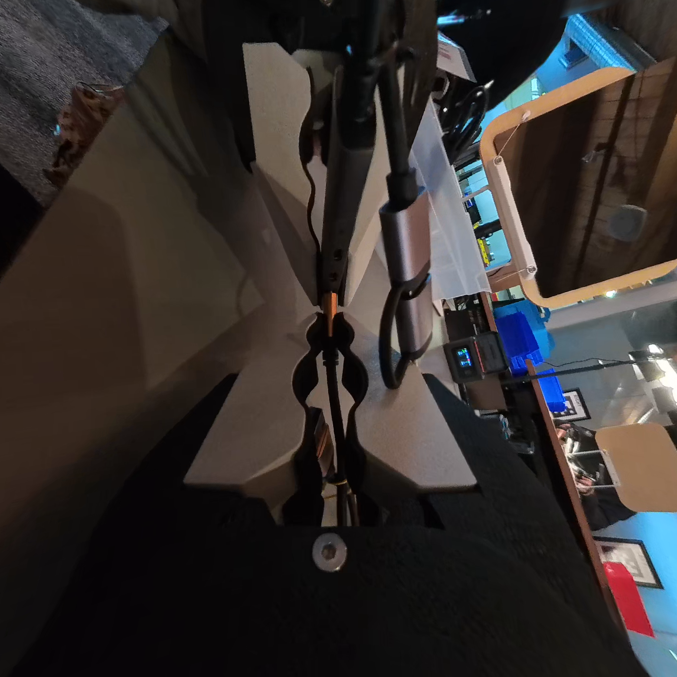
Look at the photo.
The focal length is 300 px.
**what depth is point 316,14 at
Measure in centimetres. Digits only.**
11.7

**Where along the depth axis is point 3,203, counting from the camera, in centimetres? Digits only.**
21.5

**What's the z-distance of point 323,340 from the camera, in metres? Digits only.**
0.130

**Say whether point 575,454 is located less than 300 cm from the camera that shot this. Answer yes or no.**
yes

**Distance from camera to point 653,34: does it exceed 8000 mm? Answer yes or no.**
no

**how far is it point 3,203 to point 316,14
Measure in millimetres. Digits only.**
257

